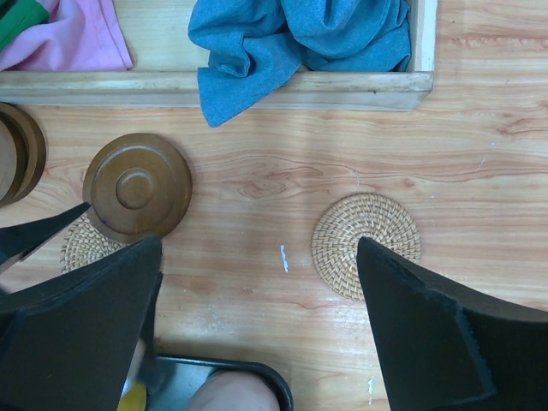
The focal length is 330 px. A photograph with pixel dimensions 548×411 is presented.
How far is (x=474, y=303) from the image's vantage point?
7.7 centimetres

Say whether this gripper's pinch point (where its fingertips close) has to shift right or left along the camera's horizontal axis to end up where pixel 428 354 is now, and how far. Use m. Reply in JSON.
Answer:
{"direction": "right", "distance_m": 0.047}

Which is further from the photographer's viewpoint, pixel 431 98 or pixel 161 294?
pixel 161 294

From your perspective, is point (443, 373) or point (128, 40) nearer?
point (443, 373)

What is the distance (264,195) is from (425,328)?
246 mm

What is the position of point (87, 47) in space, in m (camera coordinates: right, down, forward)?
(-0.179, -0.152, 0.321)

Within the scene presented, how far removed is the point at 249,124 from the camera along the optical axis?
327 millimetres

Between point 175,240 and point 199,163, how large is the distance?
8.0cm

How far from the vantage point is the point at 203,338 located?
1.073ft

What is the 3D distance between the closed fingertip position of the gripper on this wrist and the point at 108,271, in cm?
6.4

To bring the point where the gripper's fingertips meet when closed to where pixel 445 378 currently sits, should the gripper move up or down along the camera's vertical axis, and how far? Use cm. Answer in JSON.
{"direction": "down", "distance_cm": 2.1}

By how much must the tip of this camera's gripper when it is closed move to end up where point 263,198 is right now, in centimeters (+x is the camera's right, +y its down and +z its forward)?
(-0.2, -2.5, 17.5)

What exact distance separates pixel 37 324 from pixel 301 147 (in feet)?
0.898

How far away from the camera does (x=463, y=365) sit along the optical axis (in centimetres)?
6.9

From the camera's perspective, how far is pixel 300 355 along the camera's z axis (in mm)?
316

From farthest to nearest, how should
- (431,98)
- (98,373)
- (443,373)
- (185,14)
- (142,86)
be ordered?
1. (185,14)
2. (431,98)
3. (142,86)
4. (98,373)
5. (443,373)

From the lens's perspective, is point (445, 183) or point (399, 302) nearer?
point (399, 302)

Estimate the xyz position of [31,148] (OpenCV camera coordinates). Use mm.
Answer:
(-248, -57, 340)

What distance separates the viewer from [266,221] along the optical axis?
0.323 meters

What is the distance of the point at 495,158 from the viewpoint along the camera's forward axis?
0.988ft

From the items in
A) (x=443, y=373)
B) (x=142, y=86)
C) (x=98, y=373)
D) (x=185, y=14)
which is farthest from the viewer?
(x=185, y=14)

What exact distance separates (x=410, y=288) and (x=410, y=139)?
0.248 m

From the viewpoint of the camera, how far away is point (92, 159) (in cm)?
34.5

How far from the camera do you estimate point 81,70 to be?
0.313m

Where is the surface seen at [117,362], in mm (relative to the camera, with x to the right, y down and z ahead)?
(-51, 53, 110)

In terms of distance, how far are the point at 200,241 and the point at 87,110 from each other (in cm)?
18.4

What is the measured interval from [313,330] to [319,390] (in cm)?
5.8
